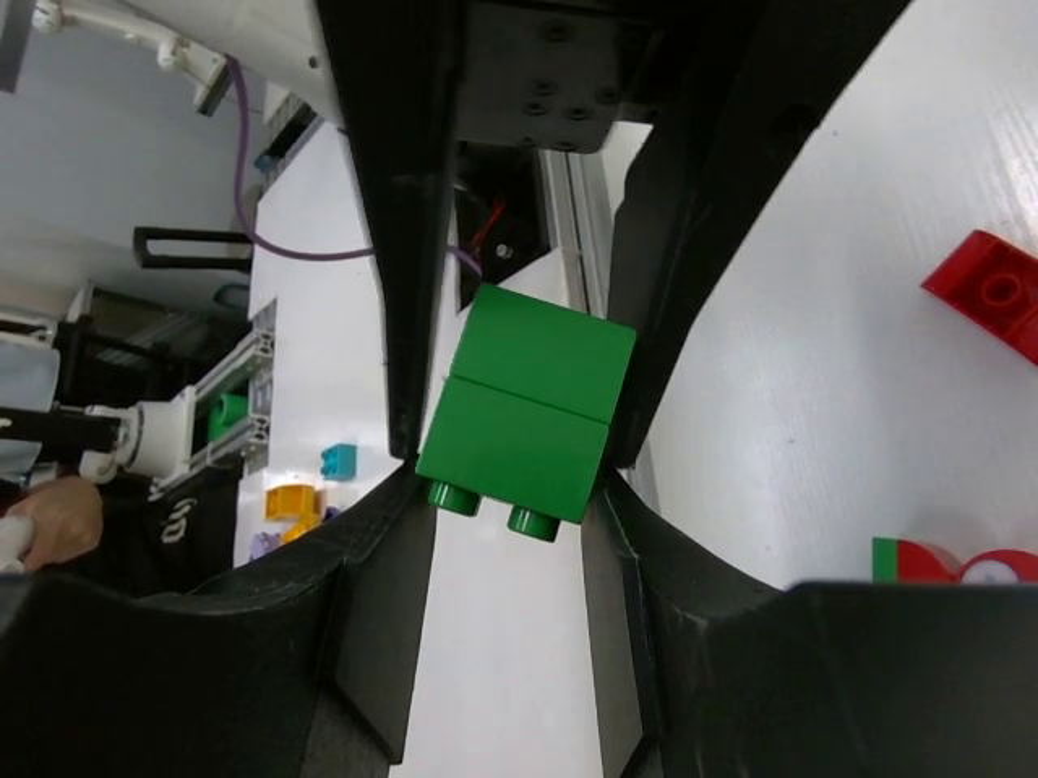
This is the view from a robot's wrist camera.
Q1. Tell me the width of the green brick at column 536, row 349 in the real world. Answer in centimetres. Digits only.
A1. 1.9

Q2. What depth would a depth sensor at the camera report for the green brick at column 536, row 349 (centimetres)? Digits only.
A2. 12.0

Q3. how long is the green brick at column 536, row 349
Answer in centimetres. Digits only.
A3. 3.1

